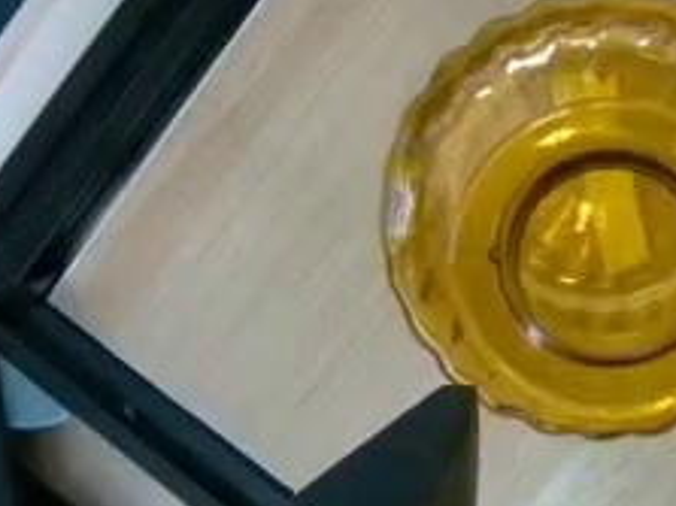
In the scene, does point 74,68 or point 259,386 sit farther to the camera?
point 74,68

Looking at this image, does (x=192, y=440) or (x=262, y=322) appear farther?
(x=192, y=440)

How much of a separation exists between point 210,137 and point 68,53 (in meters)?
0.058

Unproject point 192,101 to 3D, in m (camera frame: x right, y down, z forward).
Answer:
(-0.028, -0.031, 0.212)

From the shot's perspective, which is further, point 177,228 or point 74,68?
point 74,68

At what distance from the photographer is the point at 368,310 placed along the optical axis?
0.212m

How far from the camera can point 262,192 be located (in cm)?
21.3

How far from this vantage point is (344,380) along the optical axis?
216 mm

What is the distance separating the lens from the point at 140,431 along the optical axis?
245 mm

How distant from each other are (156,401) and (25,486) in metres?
0.055

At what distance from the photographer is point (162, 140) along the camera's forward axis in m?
0.216

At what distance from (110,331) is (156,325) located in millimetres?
10

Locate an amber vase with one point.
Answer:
[610,225]

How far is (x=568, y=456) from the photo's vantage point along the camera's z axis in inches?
8.15

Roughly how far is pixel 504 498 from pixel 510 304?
98mm

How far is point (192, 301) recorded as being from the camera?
22.1cm

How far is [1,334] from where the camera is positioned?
256 millimetres

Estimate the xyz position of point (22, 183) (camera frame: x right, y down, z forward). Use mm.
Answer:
(-72, -16, 251)
